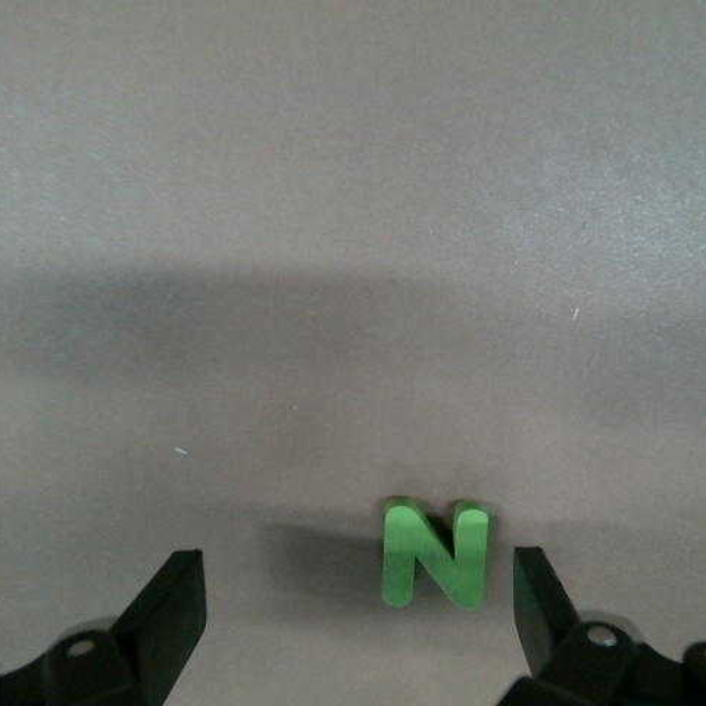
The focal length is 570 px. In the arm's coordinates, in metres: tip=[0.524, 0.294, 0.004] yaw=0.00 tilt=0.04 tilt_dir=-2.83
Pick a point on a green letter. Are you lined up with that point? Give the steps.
Green letter: pixel (411, 540)
Spot straight below the gripper: (361, 549)
Offset right in the image ≈ 0.016 m
Offset up in the image ≈ 0.006 m
Image right, in the arm's axes = (cos(yaw), sin(yaw)) = (cos(0.00), sin(0.00)) = (1.000, 0.000)
Image up, in the arm's axes = (-sin(yaw), cos(yaw)) = (0.000, 1.000)
Move = offset right × image right + offset up × image up = 0.016 × (1.000, 0.000) + 0.006 × (0.000, 1.000) = (0.016, 0.006) m
Target = tip + move = (0.524, 0.294) + (0.016, 0.006) = (0.540, 0.300) m
Length of the move = √(0.016² + 0.006²) = 0.017 m
Lined up (within 0.02 m)? 0.017 < 0.02, so yes
